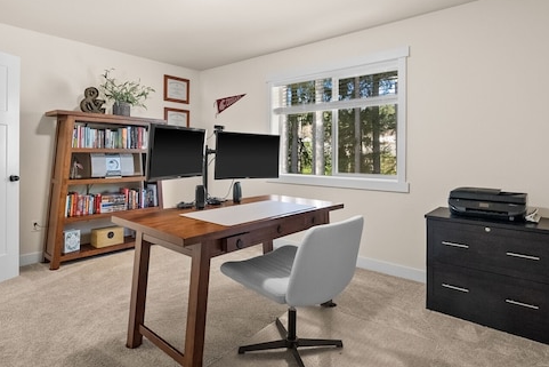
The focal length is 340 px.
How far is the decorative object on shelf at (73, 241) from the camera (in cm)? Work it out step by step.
Opposite edges: (72, 229), (72, 252)
Physical size: about 23.9 cm
Size in the image = 252 - 229 = 23 px
Depth = focal length * physical size / size in the image = 340 * 23.9 / 23 = 353.3 cm
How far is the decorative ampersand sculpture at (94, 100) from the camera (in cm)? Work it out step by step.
Opposite edges: (92, 86), (92, 113)
Physical size: about 28.6 cm
Size in the image = 113 - 86 = 27 px
Depth = focal length * physical size / size in the image = 340 * 28.6 / 27 = 360.1 cm
